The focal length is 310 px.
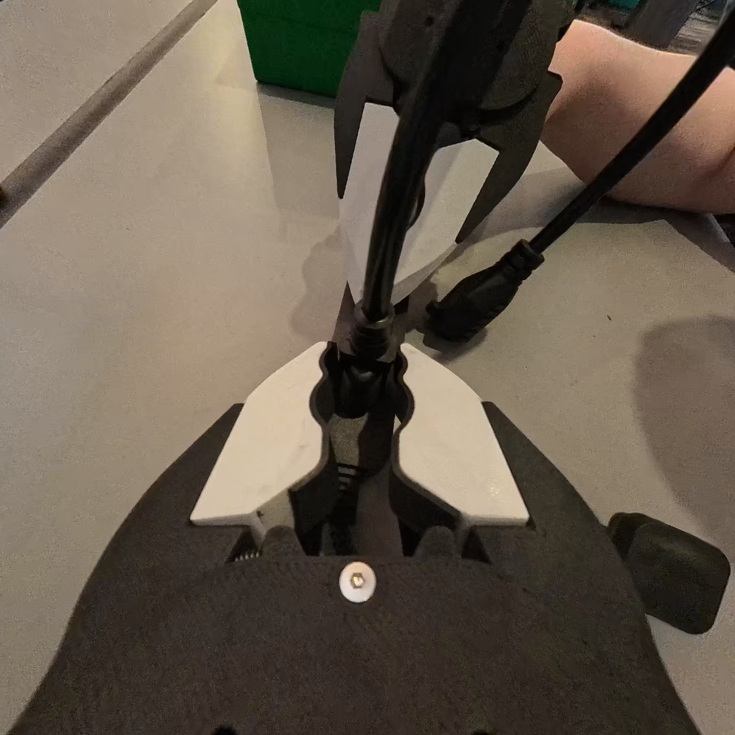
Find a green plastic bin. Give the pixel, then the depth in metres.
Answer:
(298, 43), 0.284 metres

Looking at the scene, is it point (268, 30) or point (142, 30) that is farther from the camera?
point (142, 30)

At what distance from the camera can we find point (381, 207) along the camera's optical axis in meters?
0.075

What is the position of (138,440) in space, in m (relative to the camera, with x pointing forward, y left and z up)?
(0.148, 0.110, -0.035)

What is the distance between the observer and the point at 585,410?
0.190 meters

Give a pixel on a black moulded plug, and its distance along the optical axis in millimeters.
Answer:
(360, 381), 126 millimeters

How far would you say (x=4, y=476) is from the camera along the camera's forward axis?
134 millimetres

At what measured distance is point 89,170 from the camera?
227 millimetres

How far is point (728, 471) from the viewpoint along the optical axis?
184 millimetres

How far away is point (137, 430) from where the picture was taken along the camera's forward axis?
0.150 meters

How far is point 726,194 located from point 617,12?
5015mm

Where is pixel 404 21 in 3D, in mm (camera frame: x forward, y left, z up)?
(126, -15, 141)

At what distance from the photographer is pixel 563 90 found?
0.211m

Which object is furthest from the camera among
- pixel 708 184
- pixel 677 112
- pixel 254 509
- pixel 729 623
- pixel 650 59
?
pixel 708 184

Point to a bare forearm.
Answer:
[644, 119]

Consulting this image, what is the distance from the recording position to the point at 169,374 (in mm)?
165

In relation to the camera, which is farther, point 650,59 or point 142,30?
point 142,30

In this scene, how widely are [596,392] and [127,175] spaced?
364 millimetres

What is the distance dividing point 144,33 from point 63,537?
1.603 feet

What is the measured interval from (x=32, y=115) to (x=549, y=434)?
448 mm
